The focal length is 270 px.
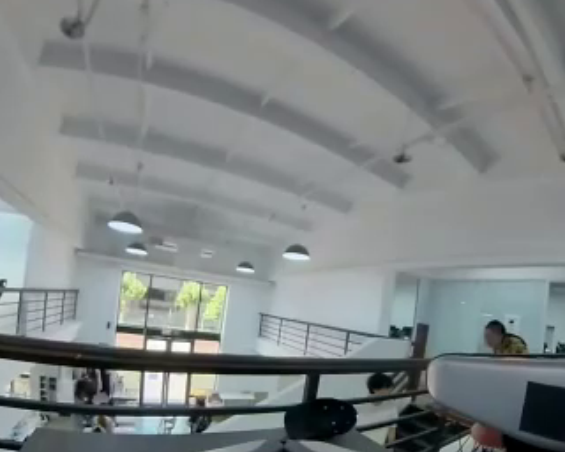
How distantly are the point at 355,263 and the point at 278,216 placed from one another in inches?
79.79

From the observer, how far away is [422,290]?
5095 mm

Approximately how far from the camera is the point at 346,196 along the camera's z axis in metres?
5.413

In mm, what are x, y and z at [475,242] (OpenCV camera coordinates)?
(2643, 87, 3267)

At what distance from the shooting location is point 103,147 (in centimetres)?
400.5

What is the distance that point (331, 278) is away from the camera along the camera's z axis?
18.529ft

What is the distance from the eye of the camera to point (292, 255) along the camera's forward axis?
4867mm

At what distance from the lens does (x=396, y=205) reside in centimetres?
471.0

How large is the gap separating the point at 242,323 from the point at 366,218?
3935mm

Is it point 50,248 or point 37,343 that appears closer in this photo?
point 37,343

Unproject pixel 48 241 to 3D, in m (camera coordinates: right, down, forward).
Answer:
(-4.438, -0.007, 4.223)

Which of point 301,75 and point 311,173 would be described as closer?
point 301,75

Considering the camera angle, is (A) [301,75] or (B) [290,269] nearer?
(A) [301,75]

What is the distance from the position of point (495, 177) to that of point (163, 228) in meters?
6.348

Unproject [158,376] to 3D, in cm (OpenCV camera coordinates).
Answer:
(-333.0, 376.7, 577.7)

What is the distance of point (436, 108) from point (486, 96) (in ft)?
1.810

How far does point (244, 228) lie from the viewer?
6.470 metres

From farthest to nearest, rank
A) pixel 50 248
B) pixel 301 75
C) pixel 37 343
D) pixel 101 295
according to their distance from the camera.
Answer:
pixel 101 295, pixel 50 248, pixel 301 75, pixel 37 343

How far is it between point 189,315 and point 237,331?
1277 mm

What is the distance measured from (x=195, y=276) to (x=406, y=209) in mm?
4886

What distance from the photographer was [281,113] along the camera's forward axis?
139.74 inches

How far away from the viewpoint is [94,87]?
9.762ft

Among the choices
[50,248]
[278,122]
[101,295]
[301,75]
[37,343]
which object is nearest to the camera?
[37,343]
